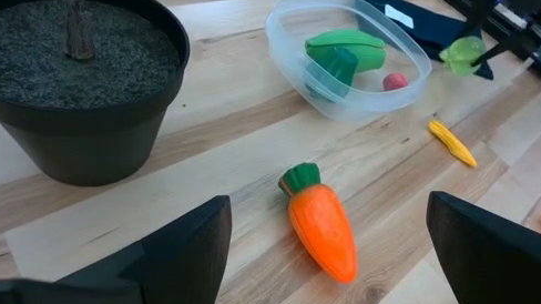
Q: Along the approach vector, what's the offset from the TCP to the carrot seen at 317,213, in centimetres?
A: ~12.9 cm
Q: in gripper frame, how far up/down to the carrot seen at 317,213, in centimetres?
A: 7.7 cm down
